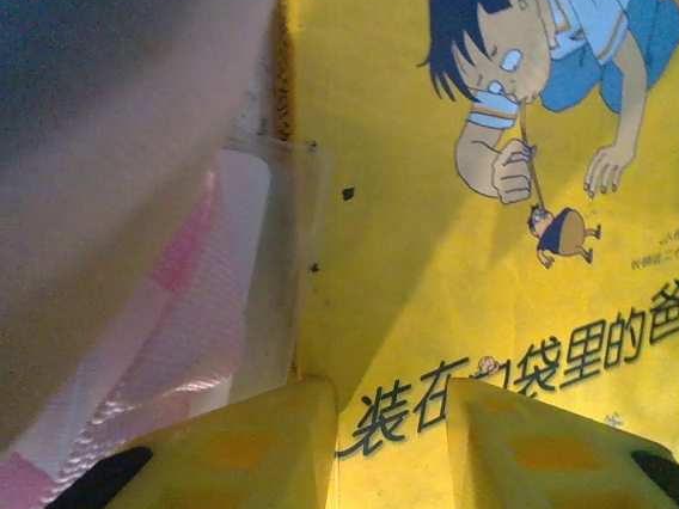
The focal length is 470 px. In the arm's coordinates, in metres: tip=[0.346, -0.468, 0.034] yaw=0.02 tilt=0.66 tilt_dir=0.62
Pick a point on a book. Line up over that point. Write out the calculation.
Book: pixel (407, 256)
Where the gripper would land: (382, 396)
Gap right in the picture ~ 0.006 m
Gap up in the picture ~ 0.029 m
Picture right, in the arm's axes = (cos(yaw), sin(yaw)) = (cos(0.02), sin(0.02)) = (1.000, 0.020)
Picture up, in the arm's axes = (-sin(yaw), cos(yaw)) = (-0.020, 1.000)
Move = gap right * picture right + gap up * picture up = 0.006 * (1.000, 0.020) + 0.029 * (-0.020, 1.000) = (0.005, 0.029) m
Goal = tip + move = (0.346, -0.468) + (0.005, 0.029) = (0.351, -0.439) m
Length of the move = sqrt(0.005**2 + 0.029**2) = 0.029 m
Already lined up (within 0.02 m)? 0.029 >= 0.02, so no
